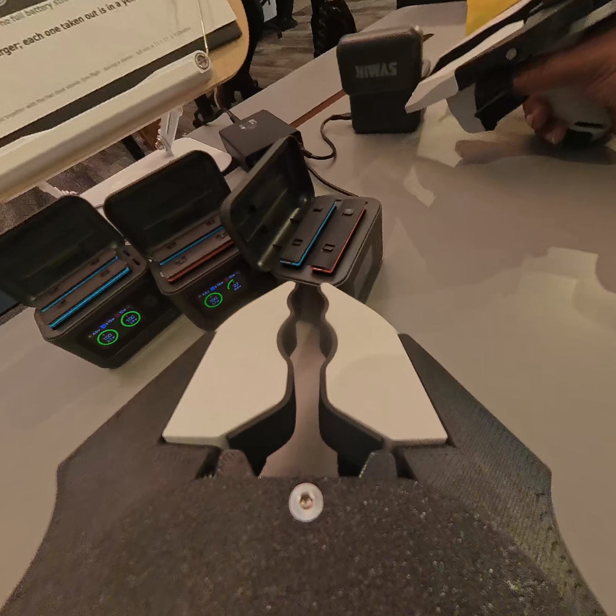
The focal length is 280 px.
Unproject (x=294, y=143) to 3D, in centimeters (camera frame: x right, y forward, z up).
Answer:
(-0.8, 17.0, 9.9)

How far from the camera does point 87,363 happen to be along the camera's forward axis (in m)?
0.222

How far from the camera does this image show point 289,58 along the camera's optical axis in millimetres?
2932

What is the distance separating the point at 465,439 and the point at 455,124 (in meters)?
0.341

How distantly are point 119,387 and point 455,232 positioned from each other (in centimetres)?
26.9

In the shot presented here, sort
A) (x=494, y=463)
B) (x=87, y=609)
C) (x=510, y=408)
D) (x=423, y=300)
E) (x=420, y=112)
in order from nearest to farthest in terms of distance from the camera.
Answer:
(x=87, y=609)
(x=494, y=463)
(x=510, y=408)
(x=423, y=300)
(x=420, y=112)

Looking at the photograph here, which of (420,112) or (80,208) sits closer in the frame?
(80,208)

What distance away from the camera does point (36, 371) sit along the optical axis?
0.230m

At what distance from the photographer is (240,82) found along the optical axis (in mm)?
1995

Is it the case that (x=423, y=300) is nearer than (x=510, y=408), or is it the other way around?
(x=510, y=408)

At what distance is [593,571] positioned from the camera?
0.104 m

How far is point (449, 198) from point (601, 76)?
4.12 inches

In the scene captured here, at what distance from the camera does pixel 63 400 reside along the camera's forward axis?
0.207 meters

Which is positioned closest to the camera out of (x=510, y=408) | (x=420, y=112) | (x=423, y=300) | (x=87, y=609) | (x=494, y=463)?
(x=87, y=609)

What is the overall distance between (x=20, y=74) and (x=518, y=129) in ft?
1.339

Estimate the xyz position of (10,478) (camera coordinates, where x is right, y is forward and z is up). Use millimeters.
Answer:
(-187, 181, -107)

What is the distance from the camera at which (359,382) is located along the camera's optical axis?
3.03 inches

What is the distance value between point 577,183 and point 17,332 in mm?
485

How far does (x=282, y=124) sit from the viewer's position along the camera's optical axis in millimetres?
328

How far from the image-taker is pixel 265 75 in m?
2.786

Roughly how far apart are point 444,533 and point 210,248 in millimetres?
171

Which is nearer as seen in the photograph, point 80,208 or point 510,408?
point 510,408

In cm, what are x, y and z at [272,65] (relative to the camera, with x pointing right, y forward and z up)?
(-35.8, 292.1, 251.5)
